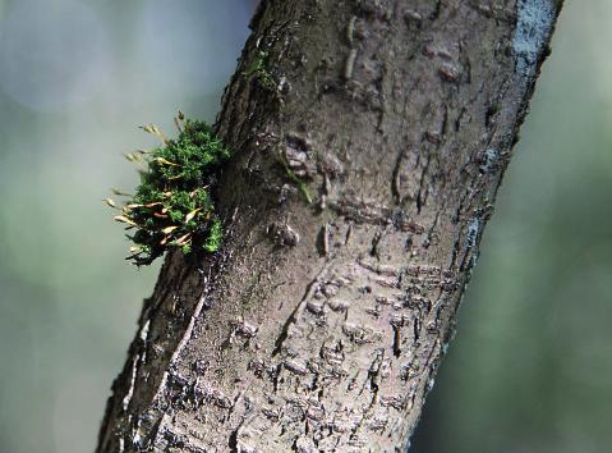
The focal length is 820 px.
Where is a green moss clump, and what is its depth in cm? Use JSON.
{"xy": [175, 193], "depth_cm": 13.1}
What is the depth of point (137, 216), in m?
0.135
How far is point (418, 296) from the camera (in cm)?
12.4
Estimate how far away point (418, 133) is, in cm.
11.7
